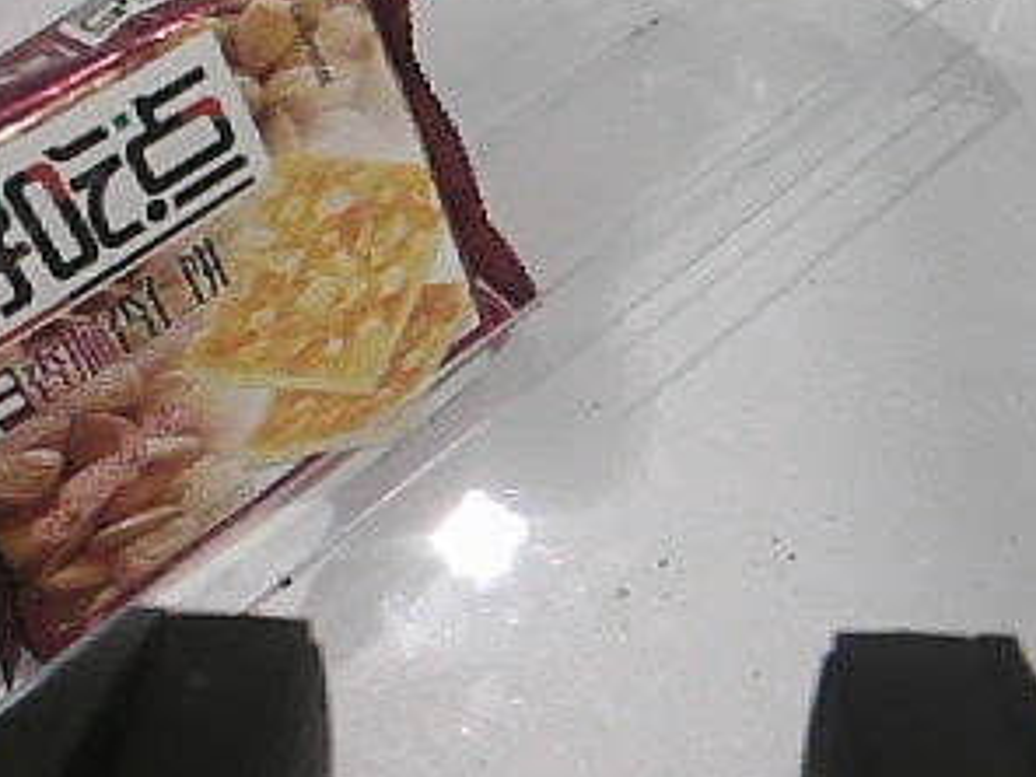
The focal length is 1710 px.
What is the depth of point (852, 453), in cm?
41.9
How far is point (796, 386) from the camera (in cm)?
43.1
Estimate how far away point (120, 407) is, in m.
0.353
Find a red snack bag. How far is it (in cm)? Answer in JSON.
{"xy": [166, 264], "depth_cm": 34.7}
